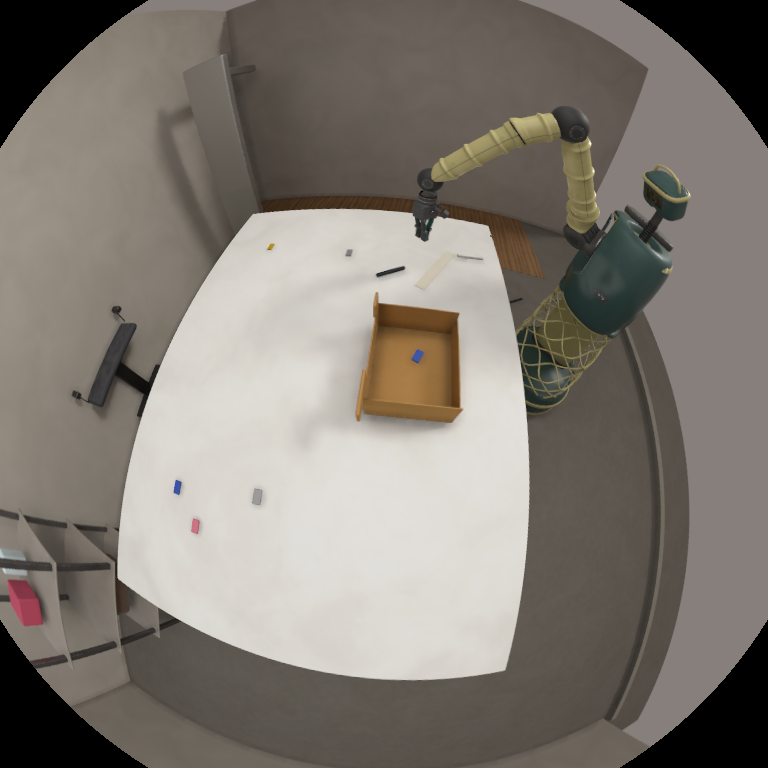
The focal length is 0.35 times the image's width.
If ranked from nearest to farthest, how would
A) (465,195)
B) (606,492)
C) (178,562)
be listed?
(178,562), (606,492), (465,195)

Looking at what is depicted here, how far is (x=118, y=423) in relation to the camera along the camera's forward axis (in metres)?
1.22

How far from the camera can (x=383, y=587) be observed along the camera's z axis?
57.7 centimetres

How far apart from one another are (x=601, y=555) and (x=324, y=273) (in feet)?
7.63

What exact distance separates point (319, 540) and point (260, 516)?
18.1 centimetres

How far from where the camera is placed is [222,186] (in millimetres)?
1524

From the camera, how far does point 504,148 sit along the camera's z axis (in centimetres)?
48.4

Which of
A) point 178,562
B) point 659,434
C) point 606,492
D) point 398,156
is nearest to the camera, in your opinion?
point 178,562

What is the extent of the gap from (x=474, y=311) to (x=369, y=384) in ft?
1.63

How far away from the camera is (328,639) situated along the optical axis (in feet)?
1.63

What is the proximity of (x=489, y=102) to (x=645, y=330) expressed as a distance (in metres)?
2.86

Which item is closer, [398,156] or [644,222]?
[644,222]

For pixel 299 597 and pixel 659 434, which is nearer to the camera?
pixel 299 597

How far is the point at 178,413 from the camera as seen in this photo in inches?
29.83

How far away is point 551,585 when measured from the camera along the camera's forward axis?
108.8 centimetres

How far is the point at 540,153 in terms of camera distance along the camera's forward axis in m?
1.74

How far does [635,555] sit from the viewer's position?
1086 mm

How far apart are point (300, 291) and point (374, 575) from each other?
99.7cm

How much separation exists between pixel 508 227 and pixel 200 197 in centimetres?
313.7

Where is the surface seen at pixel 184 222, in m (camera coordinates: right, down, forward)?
(-1.649, -1.335, 1.533)

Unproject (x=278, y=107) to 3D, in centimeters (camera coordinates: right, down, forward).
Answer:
(-106.1, -278.0, 155.3)

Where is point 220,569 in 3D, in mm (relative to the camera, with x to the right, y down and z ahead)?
(-477, 542, 561)

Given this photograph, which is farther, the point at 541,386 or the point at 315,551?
the point at 541,386
